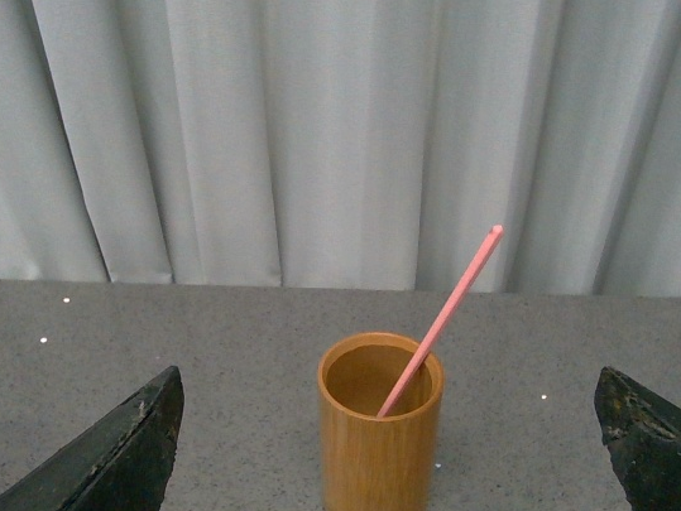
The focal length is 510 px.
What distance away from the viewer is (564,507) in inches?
14.63

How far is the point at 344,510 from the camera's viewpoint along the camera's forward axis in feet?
1.10

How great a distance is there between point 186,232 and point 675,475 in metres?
0.59

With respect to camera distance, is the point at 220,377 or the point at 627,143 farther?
the point at 627,143

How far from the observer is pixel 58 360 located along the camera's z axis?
511 millimetres

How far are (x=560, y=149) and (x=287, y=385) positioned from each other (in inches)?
15.76

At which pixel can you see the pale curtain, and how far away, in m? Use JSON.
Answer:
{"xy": [313, 110], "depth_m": 0.534}

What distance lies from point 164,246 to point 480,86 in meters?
0.41

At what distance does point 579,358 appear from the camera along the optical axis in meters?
0.52

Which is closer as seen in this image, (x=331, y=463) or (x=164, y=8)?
(x=331, y=463)

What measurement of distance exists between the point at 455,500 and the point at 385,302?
0.857 feet

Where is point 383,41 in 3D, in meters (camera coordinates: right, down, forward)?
(0.041, -0.205, 0.485)

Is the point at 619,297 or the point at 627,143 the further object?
the point at 619,297

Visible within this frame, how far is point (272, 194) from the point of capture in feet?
1.92

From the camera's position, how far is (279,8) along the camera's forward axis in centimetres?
49.0

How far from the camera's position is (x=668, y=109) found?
1.822 ft

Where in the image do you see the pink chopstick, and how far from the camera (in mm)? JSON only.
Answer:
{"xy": [439, 322], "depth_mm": 320}

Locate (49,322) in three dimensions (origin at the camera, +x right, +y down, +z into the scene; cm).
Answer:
(-33.0, 7.6, 56.4)

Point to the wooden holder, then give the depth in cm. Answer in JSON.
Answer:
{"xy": [382, 443], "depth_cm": 29.1}

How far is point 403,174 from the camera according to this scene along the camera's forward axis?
55.6 centimetres
